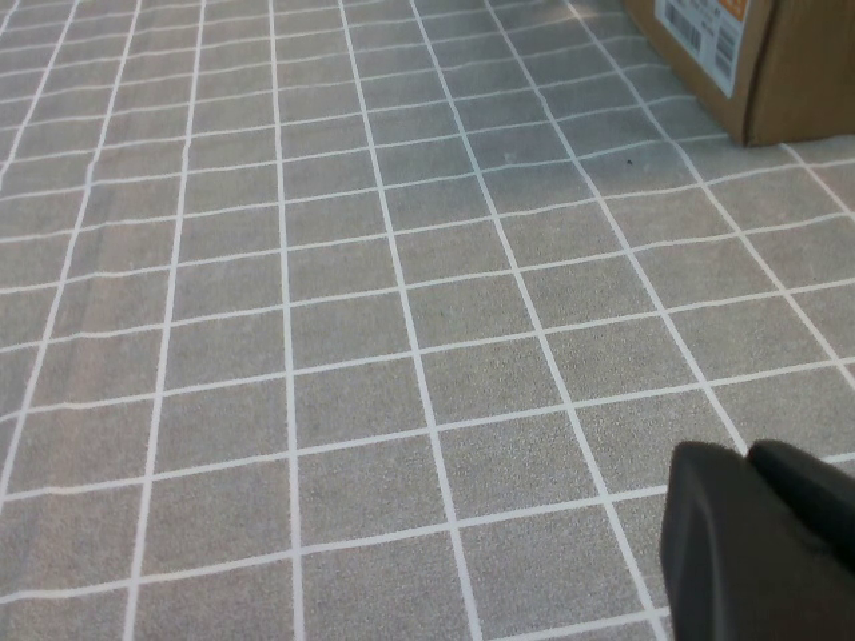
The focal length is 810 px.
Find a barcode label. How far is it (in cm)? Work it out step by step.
Location: (726, 47)
Edges: (722, 73), (729, 28)
Size in pixels = sqrt((729 - 722)**2 + (73 - 28)**2) = 46 px
True size ~ 2.0 cm
Distance from the camera = focal length * true size / size in pixels = 810 * 2.0 / 46 = 35.2 cm
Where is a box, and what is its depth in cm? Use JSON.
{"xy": [767, 63], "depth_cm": 35.8}
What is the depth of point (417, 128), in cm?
42.8
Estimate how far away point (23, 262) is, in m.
0.365
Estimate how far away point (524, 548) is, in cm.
24.0
